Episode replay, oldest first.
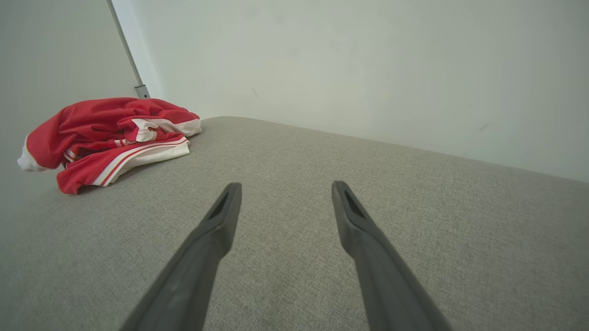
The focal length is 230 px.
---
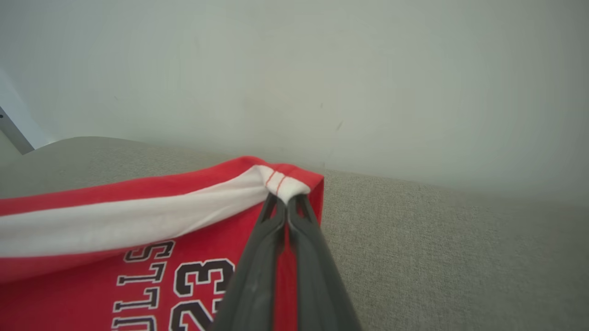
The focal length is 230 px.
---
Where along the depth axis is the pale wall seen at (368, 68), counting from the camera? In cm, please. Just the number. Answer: 33.1
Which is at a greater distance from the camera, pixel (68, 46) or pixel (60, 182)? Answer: pixel (68, 46)
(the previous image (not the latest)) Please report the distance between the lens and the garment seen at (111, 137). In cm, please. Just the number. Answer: 34.0
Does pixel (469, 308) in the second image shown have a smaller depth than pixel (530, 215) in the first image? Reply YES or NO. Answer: YES
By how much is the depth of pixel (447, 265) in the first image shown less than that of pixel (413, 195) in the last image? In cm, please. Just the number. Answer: 6.0
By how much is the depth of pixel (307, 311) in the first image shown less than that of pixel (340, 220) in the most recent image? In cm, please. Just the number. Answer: 4.7
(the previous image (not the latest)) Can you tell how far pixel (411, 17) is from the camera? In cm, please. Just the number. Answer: 39.5
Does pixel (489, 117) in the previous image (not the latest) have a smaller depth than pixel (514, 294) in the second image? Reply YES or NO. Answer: NO
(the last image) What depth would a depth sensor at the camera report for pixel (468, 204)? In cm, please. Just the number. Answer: 21.3
